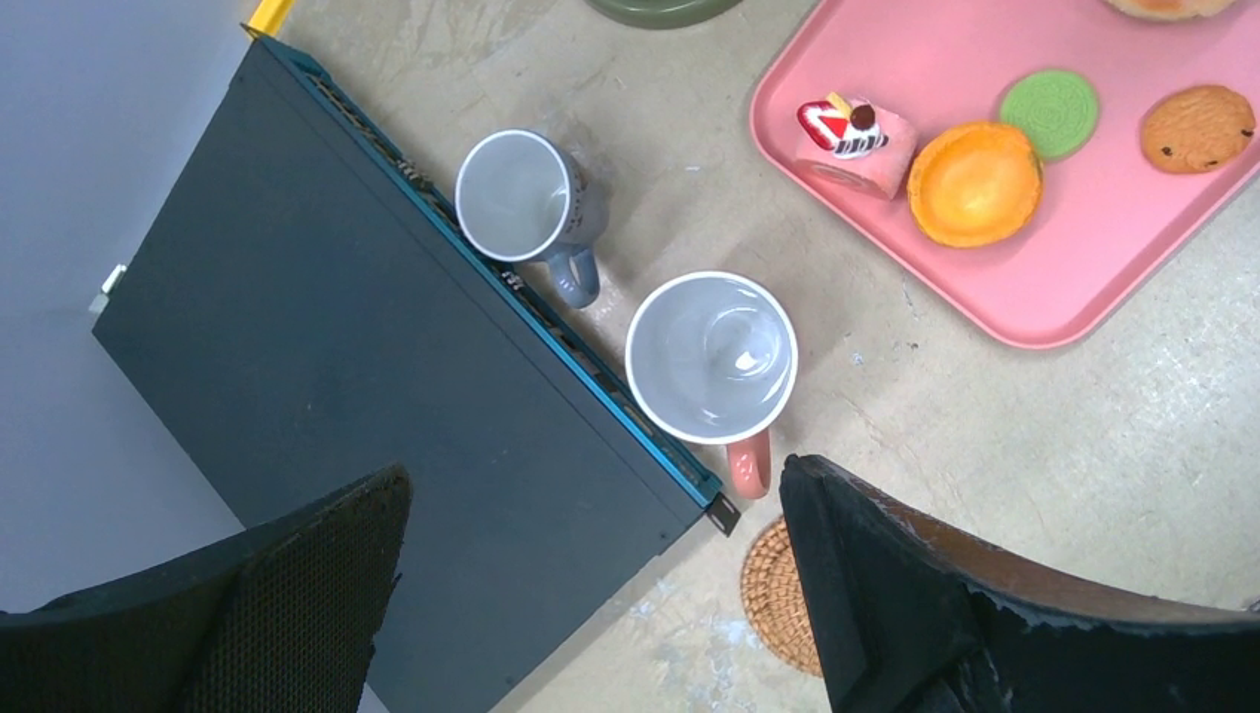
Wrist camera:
Query: Which side of the frame should the arm head for if it wants to touch the pink tray seen at column 924, row 55: right or left?
Result: right
Query: To slide the pink tray seen at column 924, row 55 toward the centre of the photo, which side of it should I push, left or right?
Result: right
